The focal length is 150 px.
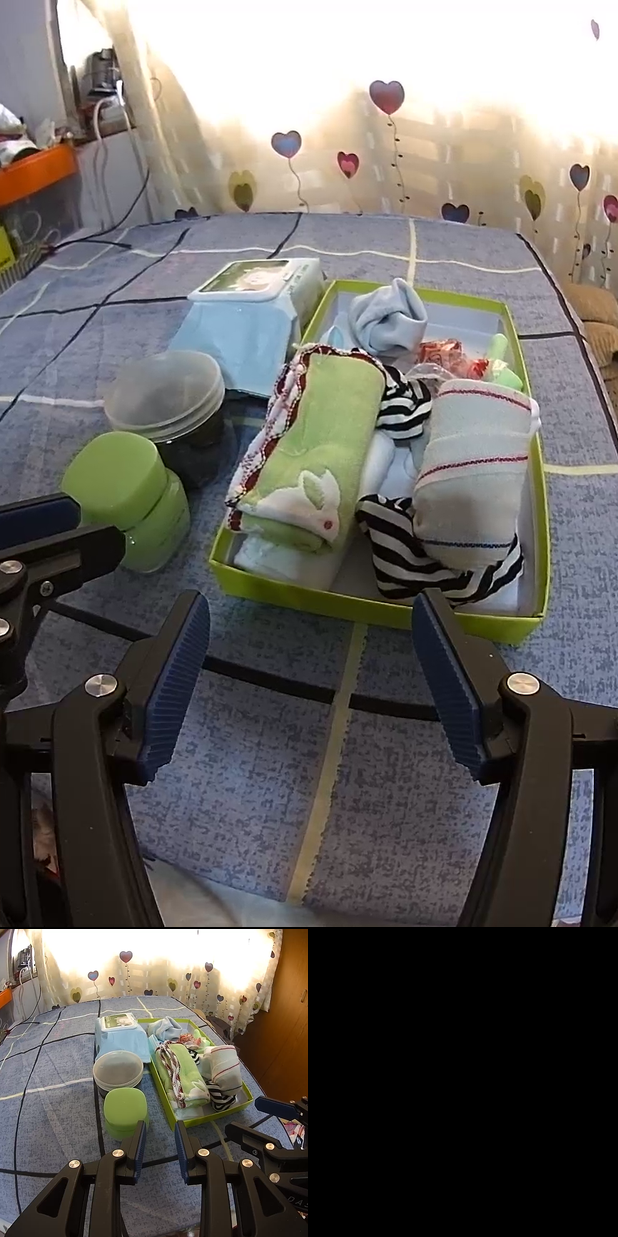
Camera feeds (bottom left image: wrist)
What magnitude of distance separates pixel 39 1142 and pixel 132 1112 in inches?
6.47

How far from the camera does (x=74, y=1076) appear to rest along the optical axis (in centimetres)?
24.7

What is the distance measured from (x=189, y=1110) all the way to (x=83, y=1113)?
15.9 centimetres

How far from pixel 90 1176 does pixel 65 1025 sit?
46.3 cm

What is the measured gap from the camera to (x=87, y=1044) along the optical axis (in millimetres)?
310

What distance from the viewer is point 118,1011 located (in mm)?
444

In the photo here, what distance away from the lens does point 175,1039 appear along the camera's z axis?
29.7 cm

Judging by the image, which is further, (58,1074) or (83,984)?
(83,984)

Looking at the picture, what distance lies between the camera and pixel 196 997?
0.740m

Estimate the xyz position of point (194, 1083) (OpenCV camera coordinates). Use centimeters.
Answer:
(5.5, 0.0, 19.2)

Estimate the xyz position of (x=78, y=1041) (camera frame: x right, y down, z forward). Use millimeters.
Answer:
(-187, -101, 313)

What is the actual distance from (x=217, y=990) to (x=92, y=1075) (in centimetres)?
91.2

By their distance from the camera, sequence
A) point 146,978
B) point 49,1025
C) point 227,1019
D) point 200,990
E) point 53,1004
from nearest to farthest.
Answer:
point 49,1025, point 53,1004, point 146,978, point 200,990, point 227,1019

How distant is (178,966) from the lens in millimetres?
542

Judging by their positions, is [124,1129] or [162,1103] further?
[162,1103]

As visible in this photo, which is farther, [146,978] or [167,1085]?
[146,978]

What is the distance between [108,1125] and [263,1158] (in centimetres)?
14.7

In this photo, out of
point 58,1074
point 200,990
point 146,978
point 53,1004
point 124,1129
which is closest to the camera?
point 124,1129

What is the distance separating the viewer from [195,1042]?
29.5 centimetres

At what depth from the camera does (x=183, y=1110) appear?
195 millimetres

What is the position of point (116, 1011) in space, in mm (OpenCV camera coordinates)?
(-128, -243, 445)

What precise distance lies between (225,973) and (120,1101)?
95.0 centimetres

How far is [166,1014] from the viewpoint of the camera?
0.462 m
